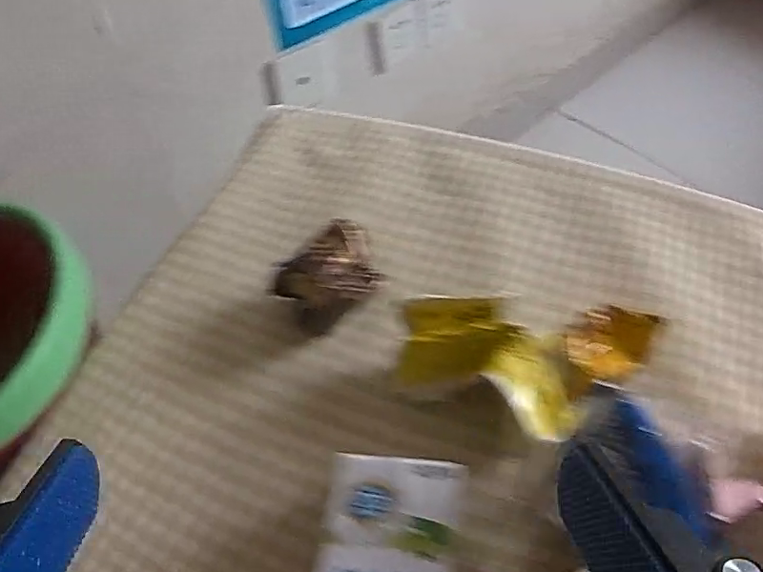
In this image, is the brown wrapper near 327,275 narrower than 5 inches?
yes
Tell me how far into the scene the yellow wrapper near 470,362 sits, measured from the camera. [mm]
Measured from the camera, the yellow wrapper near 470,362 is 267 millimetres away.
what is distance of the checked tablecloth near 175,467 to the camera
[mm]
Looking through the camera, the checked tablecloth near 175,467 is about 289 millimetres away.
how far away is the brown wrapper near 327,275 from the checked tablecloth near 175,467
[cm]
The estimated distance from the brown wrapper near 327,275 to the checked tablecloth near 175,467 is 12.9 centimetres.
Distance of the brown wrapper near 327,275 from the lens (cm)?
The z-distance from the camera to the brown wrapper near 327,275 is 31.0 centimetres.
